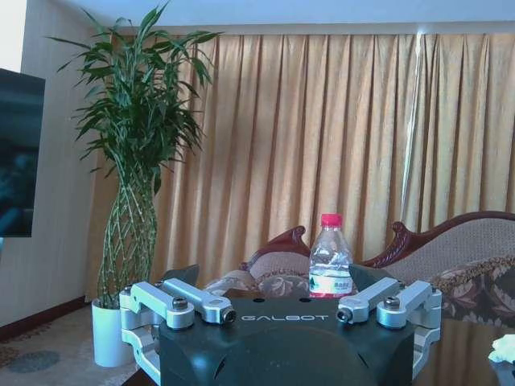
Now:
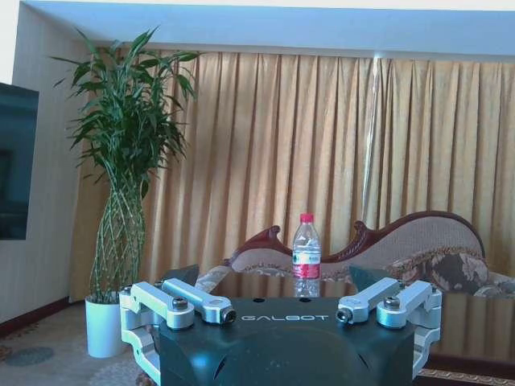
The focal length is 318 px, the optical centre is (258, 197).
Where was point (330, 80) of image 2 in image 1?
[364, 62]
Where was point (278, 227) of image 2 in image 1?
[303, 228]
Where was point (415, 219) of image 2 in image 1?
[468, 220]
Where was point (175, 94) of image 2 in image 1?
[193, 82]
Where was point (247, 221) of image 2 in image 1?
[270, 220]
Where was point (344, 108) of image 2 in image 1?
[380, 94]
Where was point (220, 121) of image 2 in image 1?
[241, 110]
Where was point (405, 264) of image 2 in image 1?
[457, 276]
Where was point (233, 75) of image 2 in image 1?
[256, 60]
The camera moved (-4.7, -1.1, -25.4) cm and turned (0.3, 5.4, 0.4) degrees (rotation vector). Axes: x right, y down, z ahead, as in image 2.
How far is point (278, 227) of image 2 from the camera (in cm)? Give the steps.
In image 1: (303, 228)
Lens distortion: small
Without the rotation = (303, 228) rotated by (-0.3, -5.4, -0.4) degrees = (273, 229)
Disparity in x = 273 - 278 = -5 px, too small to triangulate
Depth ~ 216.3 cm
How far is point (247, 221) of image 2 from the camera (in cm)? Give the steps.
In image 1: (270, 220)
Lens distortion: small
Without the rotation = (270, 220) rotated by (-0.3, -5.4, -0.4) degrees = (240, 222)
Disparity in x = 240 - 247 = -7 px, too small to triangulate
Depth ~ 275.6 cm
